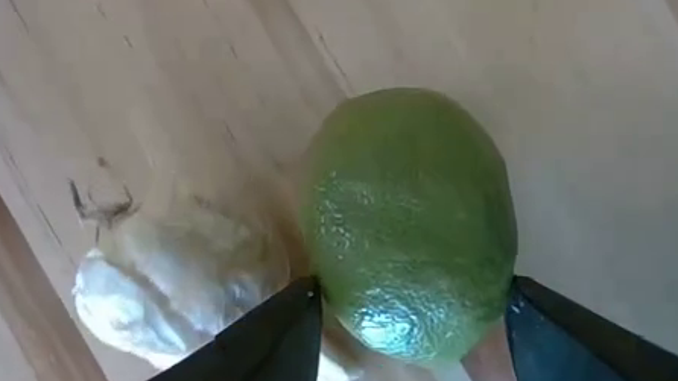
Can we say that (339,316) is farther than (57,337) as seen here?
No

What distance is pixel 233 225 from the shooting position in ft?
0.387

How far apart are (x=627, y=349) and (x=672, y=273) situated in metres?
0.070

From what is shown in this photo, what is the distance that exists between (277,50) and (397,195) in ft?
0.209

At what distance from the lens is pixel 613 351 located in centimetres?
6.7

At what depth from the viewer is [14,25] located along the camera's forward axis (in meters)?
0.146

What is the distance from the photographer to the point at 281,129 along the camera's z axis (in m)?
0.135

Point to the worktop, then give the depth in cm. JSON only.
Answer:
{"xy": [616, 122], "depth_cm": 12.4}

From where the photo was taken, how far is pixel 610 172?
124 millimetres

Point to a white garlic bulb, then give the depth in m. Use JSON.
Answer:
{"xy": [174, 296], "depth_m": 0.099}

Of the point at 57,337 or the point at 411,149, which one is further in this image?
the point at 57,337

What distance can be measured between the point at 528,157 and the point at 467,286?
2.00 inches

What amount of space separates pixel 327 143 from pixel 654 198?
0.286ft

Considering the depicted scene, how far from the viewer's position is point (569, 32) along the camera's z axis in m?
0.126

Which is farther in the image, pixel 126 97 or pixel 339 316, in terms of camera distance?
pixel 126 97

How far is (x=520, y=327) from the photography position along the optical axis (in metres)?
0.091

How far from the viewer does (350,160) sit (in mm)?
97

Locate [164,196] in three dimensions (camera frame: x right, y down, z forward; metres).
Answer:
(-0.047, 0.002, 0.138)

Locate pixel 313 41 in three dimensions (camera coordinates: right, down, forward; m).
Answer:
(-0.006, -0.040, 0.134)
